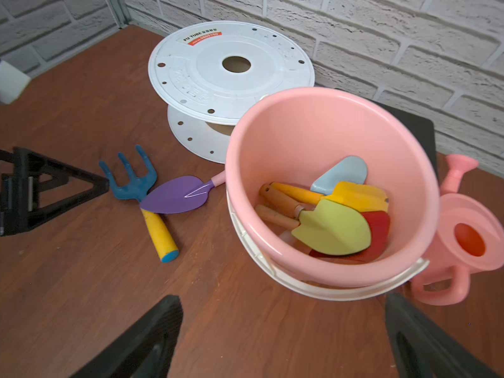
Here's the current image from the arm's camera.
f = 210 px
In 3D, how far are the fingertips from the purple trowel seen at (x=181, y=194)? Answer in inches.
Looks like 12.9 inches.
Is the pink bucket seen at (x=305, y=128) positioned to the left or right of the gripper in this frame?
From what I can see, right.
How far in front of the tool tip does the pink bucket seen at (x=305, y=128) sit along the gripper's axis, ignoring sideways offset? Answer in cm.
Around 24.1 centimeters forward.
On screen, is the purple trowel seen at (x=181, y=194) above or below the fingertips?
In the picture, the purple trowel seen at (x=181, y=194) is above the fingertips.
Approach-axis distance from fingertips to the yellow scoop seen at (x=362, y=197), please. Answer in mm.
The yellow scoop seen at (x=362, y=197): 174 millimeters.
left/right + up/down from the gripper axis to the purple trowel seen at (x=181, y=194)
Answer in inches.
You'd move 7.1 inches left and 3.5 inches down.
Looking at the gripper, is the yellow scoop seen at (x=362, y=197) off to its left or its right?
Right!
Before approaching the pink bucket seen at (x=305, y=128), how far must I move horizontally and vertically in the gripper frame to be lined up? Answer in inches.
It's 1.1 inches right and 0.9 inches up.
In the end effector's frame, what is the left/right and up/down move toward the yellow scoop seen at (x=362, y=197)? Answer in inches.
Shift 3.9 inches right and 1.8 inches down.
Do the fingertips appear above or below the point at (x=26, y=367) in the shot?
In the shot, the fingertips are above the point at (x=26, y=367).
